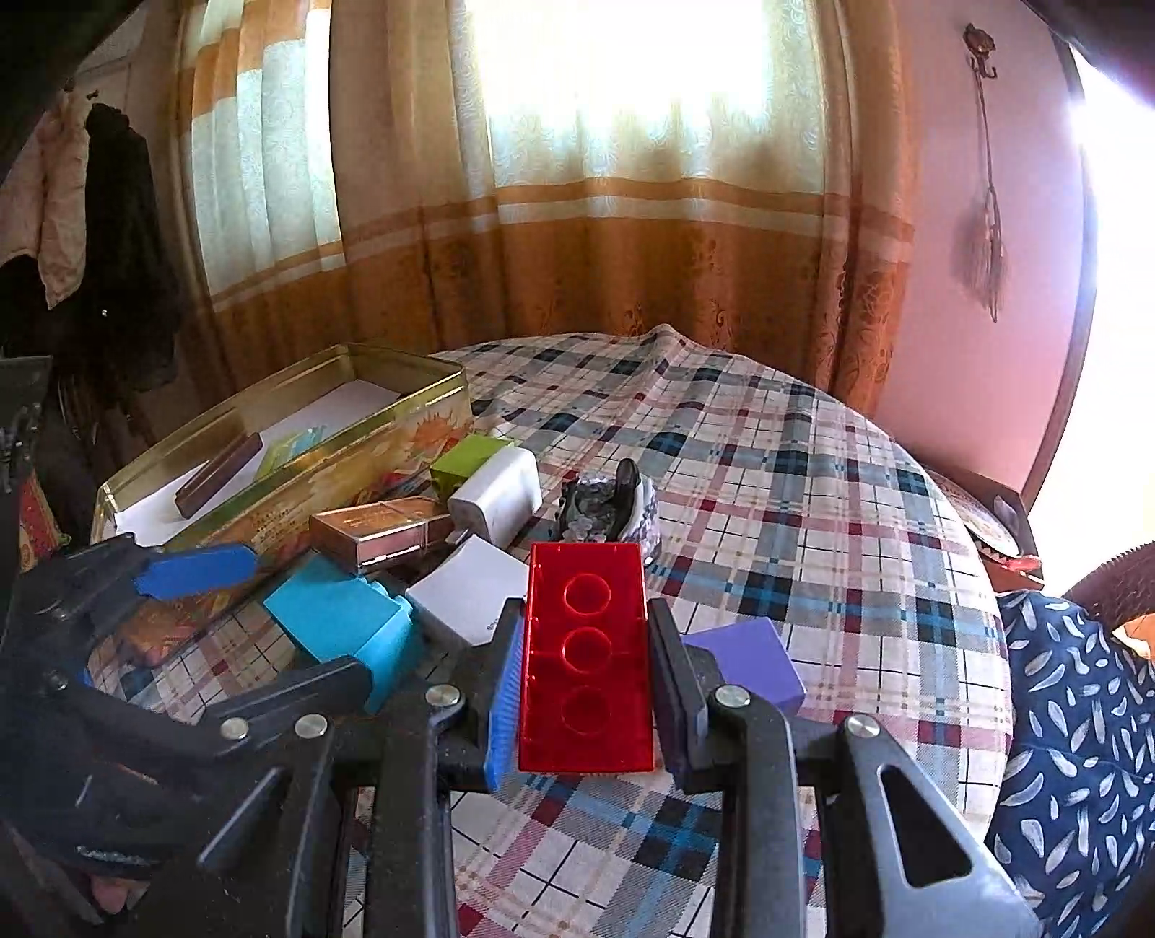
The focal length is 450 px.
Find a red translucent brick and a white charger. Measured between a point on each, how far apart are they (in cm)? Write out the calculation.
Red translucent brick: at (587, 718), depth ≈ 10.0 cm
White charger: at (499, 496), depth ≈ 20.1 cm
Difference across the image ≈ 6.7 cm
Depth difference = 20.1 - 10.0 = 10.1 cm
Total distance = √(difference across the image² + depth difference²) = √(6.7² + 10.1²) = 12.1 cm
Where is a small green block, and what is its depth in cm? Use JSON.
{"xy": [467, 457], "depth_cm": 23.1}
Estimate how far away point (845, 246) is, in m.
0.44
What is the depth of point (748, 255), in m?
0.56
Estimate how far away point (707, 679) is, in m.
0.09
